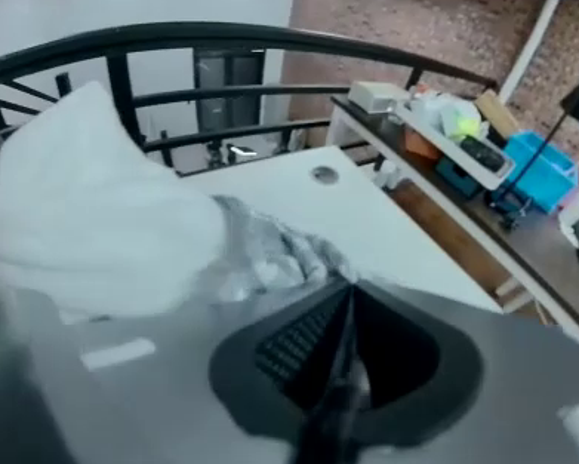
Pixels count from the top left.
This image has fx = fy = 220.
Q1. So how far away from us is pixel (409, 85) in this picture?
A1. 100 centimetres

Q2. Judging by depth only, is pixel (172, 65) nearer to the viewer than pixel (333, 73)? (yes/no)
A2. no

Q3. What's the distance from my viewpoint to pixel (304, 114)?
A3. 522 centimetres

Q4. Is the camera closer to pixel (550, 177) than to pixel (493, 89)? (yes/no)
A4. yes

Q5. distance camera pixel (508, 0)
A5. 73 centimetres

